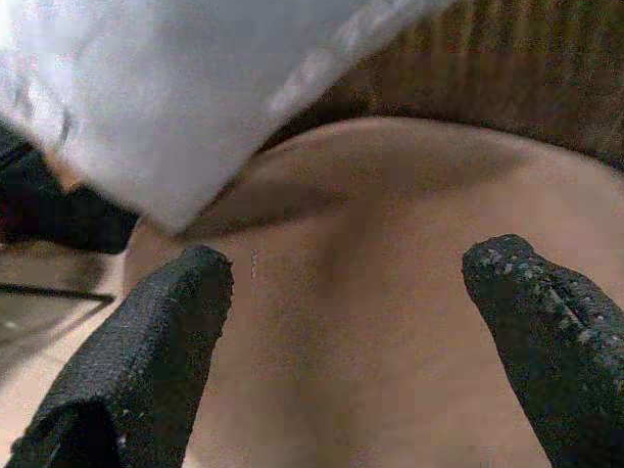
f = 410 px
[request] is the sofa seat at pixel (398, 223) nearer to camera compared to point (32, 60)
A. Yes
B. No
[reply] B
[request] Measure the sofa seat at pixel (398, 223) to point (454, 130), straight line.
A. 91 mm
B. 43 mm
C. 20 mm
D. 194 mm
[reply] D
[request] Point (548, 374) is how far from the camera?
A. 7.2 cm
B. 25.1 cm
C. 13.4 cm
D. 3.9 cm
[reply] A
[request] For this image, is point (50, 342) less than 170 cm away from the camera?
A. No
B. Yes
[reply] B
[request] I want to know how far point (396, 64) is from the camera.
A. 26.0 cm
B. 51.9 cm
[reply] B
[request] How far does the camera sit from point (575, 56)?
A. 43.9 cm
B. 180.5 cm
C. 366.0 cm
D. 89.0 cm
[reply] A
